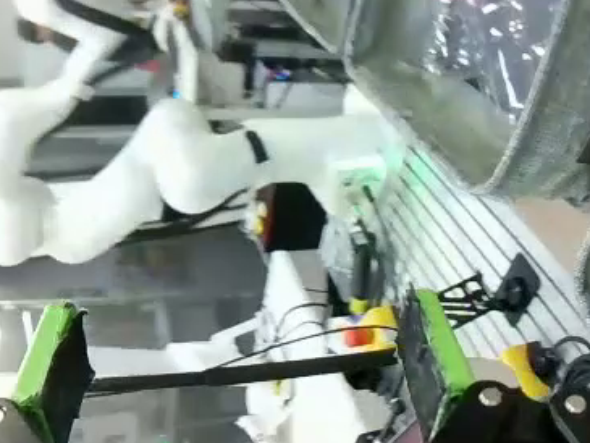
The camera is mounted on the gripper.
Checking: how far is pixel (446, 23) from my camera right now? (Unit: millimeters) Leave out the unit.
555
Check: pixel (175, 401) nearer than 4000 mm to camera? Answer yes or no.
yes
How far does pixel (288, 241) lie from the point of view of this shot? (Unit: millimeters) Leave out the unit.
2279
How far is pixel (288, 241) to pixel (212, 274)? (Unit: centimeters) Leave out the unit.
174.1
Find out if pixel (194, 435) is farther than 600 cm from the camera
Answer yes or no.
no
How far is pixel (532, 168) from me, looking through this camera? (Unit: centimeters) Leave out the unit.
36.2
